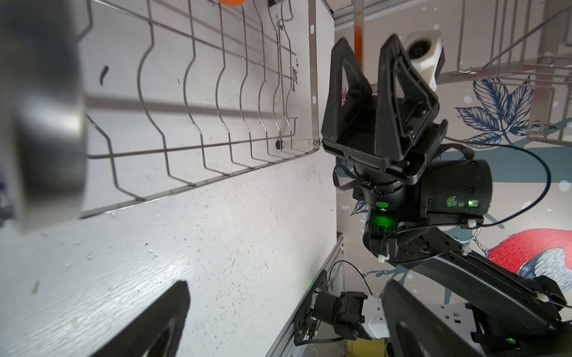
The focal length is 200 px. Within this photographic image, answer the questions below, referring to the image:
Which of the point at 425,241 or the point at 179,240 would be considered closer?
the point at 179,240

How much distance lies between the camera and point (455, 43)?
550mm

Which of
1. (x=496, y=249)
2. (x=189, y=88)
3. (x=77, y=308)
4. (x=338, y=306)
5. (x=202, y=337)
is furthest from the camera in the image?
(x=496, y=249)

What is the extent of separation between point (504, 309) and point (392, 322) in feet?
1.024

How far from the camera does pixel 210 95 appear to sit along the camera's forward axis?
23.4 cm

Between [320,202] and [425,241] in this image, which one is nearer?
[425,241]

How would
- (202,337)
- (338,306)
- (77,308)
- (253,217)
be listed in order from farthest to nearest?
1. (338,306)
2. (253,217)
3. (202,337)
4. (77,308)

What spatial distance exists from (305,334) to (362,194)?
41.0 centimetres

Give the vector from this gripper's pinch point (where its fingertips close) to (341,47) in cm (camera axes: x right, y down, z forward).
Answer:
(4.5, -14.3, 6.2)

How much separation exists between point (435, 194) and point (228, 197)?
25.0 cm

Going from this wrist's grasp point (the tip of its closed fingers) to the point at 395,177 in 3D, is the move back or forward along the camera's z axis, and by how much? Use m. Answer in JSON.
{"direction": "forward", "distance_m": 0.084}

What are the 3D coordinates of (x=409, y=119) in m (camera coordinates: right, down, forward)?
(0.103, -0.043, 0.167)

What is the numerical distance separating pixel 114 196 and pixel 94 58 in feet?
0.327

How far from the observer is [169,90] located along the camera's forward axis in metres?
0.195

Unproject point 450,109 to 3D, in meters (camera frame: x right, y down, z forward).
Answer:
(0.473, -0.171, 0.572)

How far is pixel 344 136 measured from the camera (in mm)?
200

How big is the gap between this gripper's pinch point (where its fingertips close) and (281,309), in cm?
38.6

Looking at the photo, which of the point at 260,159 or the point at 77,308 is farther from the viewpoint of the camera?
the point at 260,159

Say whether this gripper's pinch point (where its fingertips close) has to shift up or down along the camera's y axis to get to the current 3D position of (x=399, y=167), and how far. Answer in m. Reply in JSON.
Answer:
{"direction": "up", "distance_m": 0.057}

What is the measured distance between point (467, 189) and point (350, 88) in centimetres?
15.6

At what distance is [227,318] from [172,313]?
0.821ft

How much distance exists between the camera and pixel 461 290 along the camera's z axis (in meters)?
0.276

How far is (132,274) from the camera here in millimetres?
182

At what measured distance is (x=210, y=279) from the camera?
0.847ft

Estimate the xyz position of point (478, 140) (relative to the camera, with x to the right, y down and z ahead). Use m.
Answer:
(0.532, -0.087, 0.552)

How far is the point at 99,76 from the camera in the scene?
6.00 inches

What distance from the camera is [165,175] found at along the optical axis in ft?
0.662
